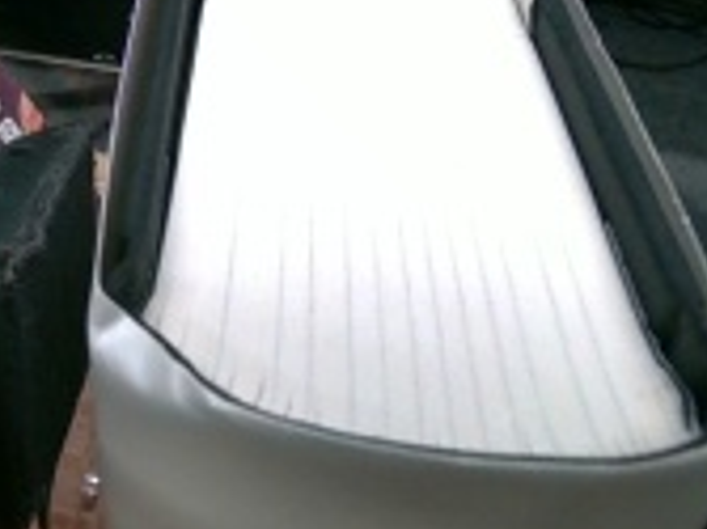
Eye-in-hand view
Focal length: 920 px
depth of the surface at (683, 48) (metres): 1.8
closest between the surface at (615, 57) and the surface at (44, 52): surface at (44, 52)
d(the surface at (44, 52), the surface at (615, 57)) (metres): 1.0
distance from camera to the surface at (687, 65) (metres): 1.7
